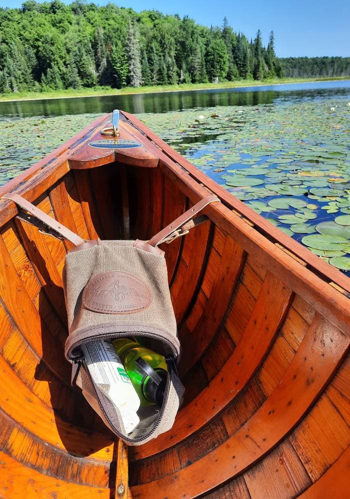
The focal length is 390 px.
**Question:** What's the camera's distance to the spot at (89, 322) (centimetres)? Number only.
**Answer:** 56.5

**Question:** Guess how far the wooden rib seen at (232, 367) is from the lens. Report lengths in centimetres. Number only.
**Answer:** 63.1

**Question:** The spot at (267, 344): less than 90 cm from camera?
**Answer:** Yes.

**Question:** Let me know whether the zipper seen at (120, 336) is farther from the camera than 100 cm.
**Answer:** No.

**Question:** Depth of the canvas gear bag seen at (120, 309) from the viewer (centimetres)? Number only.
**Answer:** 57.4

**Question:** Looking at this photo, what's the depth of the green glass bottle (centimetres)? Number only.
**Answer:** 65.9

